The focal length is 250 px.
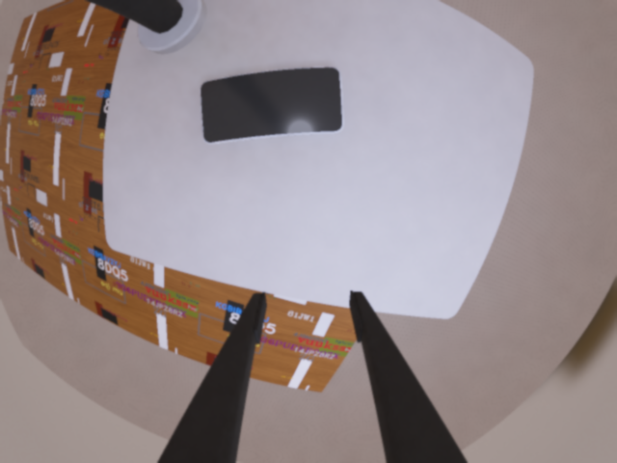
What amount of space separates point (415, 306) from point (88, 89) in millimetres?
580

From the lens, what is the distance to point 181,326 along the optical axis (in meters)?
0.350

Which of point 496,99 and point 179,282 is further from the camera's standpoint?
point 179,282

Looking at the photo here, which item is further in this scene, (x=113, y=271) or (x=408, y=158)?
(x=113, y=271)

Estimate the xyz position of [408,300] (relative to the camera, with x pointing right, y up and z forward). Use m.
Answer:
(0.143, -0.098, 0.327)

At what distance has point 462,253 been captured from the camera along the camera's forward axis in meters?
0.300

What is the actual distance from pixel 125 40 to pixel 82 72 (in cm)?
9.5

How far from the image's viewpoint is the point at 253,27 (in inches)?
8.08

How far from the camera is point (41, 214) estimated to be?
28.1 cm

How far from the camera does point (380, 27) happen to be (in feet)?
0.668

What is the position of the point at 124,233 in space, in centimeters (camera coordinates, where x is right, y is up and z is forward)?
(-26.6, -0.4, 29.3)

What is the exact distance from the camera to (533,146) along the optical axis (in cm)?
103.4

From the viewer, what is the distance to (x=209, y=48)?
0.212 m

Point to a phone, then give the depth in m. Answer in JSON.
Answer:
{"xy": [272, 104], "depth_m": 0.232}

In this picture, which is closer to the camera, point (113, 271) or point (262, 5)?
point (262, 5)

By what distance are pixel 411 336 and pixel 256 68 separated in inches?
68.75

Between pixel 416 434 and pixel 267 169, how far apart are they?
0.855 feet

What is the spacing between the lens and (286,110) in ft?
0.769
